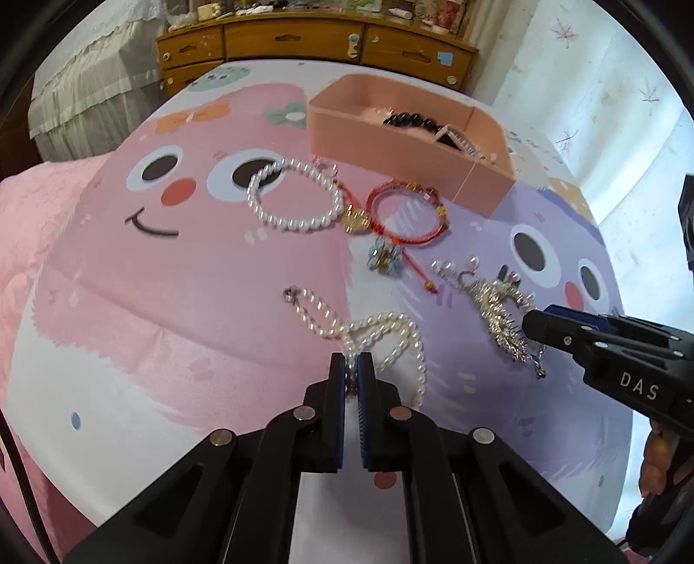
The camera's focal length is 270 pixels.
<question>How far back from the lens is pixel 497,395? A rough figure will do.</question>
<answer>Roughly 0.14 meters.</answer>
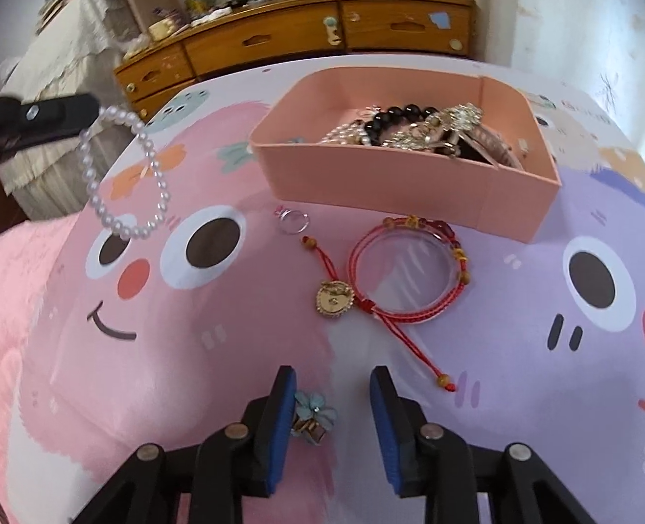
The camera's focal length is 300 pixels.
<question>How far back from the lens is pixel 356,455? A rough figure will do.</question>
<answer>Roughly 0.11 meters.</answer>
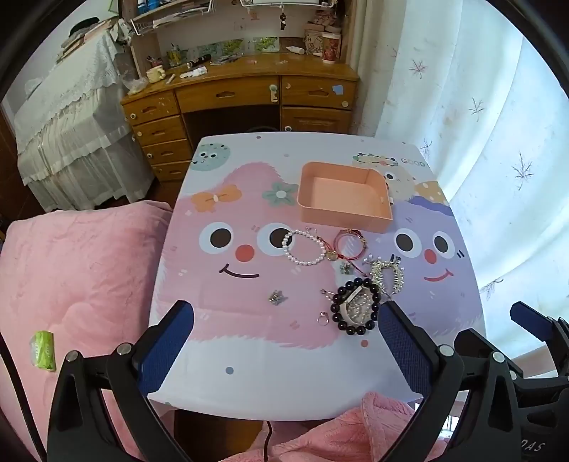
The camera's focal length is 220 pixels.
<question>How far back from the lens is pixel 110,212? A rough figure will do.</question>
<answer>Roughly 0.60 meters.</answer>
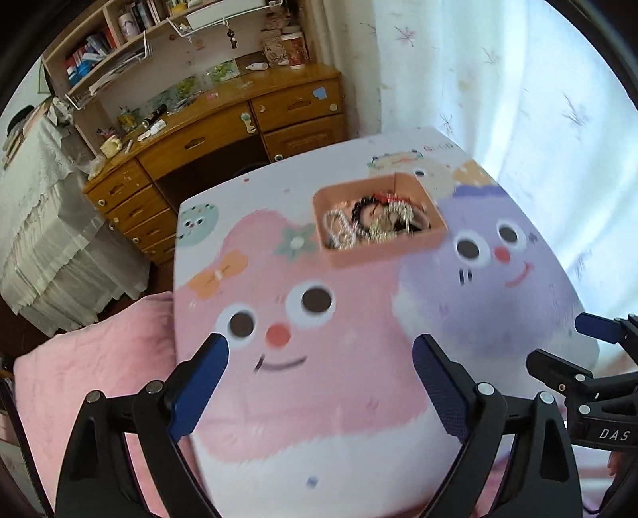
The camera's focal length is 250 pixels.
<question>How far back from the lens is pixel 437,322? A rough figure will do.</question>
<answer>Roughly 0.29 meters.</answer>
